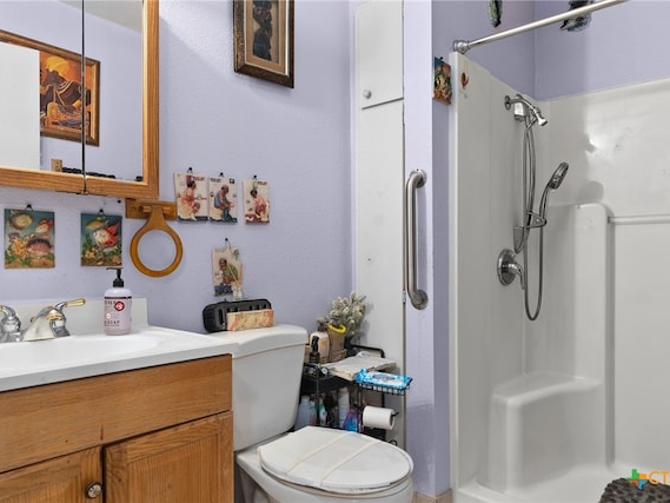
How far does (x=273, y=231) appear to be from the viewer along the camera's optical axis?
1928mm

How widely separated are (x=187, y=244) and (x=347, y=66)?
3.62ft

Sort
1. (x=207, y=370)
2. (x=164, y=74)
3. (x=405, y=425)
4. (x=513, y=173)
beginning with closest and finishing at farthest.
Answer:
(x=207, y=370) < (x=164, y=74) < (x=405, y=425) < (x=513, y=173)

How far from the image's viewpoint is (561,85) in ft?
8.07

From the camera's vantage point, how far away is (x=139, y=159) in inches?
60.0

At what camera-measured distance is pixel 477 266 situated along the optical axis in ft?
6.57

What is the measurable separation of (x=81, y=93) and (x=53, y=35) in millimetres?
162

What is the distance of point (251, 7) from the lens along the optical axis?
184 cm

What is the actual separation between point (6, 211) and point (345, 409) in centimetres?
125

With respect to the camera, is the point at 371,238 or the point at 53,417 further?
the point at 371,238

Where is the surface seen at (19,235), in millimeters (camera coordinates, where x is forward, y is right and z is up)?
(1342, -840, 44)

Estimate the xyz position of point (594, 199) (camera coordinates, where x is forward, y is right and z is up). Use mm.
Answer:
(2328, 1245, 249)

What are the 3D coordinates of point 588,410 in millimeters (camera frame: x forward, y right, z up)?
(2204, 1152, -723)

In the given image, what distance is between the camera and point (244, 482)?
1586mm

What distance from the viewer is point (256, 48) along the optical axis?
185 centimetres

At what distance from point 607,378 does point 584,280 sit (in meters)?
0.46

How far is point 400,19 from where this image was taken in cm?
194

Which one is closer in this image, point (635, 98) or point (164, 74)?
point (164, 74)

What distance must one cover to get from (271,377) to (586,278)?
1595mm

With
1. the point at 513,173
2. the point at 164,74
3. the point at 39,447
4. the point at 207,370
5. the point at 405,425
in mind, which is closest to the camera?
the point at 39,447

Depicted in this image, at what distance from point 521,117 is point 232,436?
6.05 feet

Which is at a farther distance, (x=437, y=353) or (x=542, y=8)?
(x=542, y=8)

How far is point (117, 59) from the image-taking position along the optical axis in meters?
1.49
